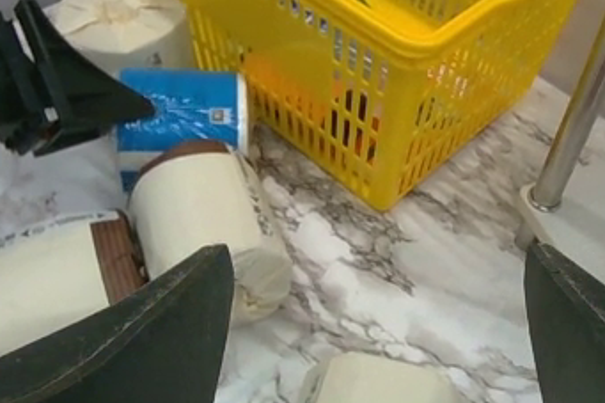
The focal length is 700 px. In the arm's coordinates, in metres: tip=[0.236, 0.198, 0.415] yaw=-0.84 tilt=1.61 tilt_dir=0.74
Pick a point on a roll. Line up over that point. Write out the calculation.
Roll: at (196, 197)
Going straight down, the gripper lands: below the image
Error right in the image: about -0.112 m
Error up in the image: about 0.245 m
Image right, in the arm's axes = (cos(yaw), sin(yaw)) = (cos(-0.84), sin(-0.84)) = (0.667, -0.745)
Image up, in the arm's axes = (-sin(yaw), cos(yaw)) = (0.745, 0.667)
Move = error right * image right + error up * image up = -0.112 * (0.667, -0.745) + 0.245 * (0.745, 0.667) = (0.108, 0.247) m
Goal = tip + move = (0.236, 0.198) + (0.108, 0.247) = (0.344, 0.445) m
Distance to move = sqrt(0.108^2 + 0.247^2) = 0.270 m
Lined up before moving (within 0.02 m)? 0.270 >= 0.02, so no
